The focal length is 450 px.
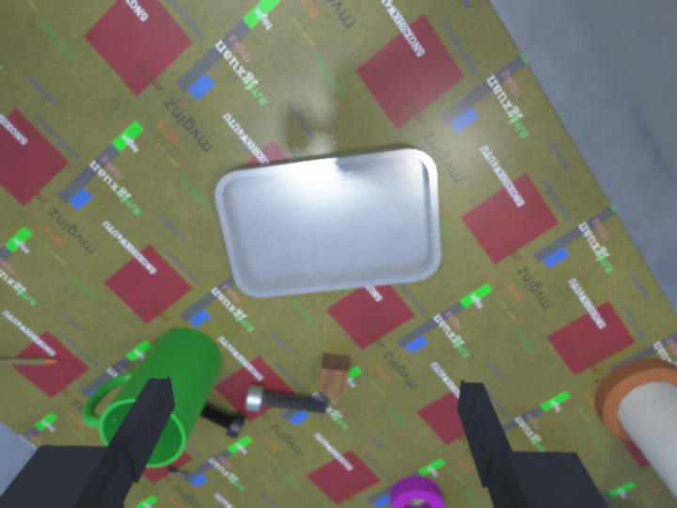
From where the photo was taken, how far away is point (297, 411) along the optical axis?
48.1 cm

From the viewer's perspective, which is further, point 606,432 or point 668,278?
point 668,278

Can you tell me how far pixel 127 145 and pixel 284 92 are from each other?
142 mm

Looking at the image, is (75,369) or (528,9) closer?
(75,369)

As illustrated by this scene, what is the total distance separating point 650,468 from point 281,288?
44.7 centimetres

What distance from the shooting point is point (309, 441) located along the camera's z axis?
496 mm

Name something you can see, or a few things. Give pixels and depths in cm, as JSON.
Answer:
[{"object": "mug", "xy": [190, 386], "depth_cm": 38.7}, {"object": "pen", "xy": [26, 360], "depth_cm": 46.2}, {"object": "bolt", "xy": [275, 400], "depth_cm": 45.6}, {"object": "tray", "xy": [331, 222], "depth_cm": 40.0}, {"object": "block", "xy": [334, 373], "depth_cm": 43.0}]

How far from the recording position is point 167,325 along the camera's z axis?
0.45 meters

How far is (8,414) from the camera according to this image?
19.53 inches

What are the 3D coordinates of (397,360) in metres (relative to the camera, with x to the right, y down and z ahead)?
(0.059, 0.107, 0.454)

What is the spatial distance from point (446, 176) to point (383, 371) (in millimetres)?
204

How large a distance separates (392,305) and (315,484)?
24.6 cm

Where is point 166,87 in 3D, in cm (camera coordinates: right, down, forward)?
(-13.9, -13.4, 36.6)

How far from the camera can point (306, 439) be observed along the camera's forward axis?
0.49 metres

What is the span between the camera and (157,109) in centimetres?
37.3

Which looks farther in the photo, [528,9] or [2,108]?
[528,9]

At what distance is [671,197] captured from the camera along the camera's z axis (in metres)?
1.00

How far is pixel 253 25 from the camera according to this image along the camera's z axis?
347 mm
